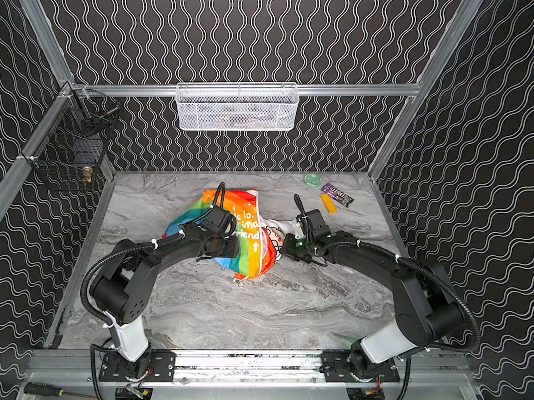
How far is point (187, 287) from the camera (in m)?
0.90
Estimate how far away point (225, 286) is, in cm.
90.1
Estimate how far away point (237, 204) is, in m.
0.98
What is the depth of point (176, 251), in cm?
57.5
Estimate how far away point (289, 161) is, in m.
1.22
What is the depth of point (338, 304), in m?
0.87
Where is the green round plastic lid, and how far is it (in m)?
(311, 179), 1.182 m
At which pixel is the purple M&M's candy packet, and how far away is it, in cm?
(335, 192), 113.4 cm
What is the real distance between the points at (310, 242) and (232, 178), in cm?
53.1
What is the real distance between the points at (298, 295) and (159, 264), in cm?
56.0
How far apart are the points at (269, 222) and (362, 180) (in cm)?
51.0
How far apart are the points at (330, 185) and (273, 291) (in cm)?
53.3
